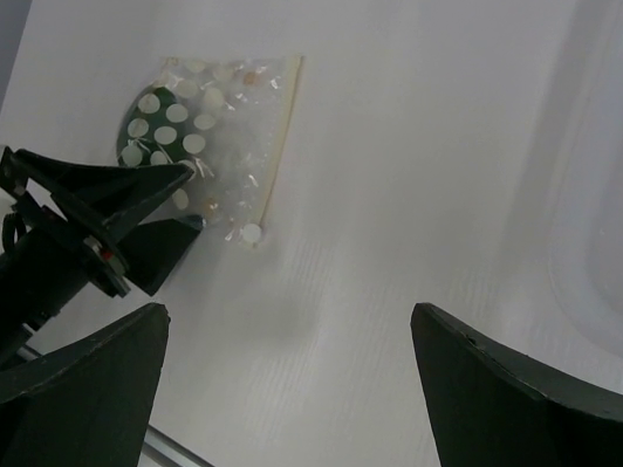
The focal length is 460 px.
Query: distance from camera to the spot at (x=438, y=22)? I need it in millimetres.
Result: 337 millimetres.
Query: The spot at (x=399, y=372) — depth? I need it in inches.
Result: 12.0 inches.
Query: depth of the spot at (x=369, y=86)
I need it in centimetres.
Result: 35.4 centimetres.
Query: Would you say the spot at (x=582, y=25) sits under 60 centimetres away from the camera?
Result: Yep.
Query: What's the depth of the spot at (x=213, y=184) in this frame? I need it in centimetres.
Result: 40.4 centimetres.
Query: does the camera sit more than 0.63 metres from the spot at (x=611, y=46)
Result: Nope.
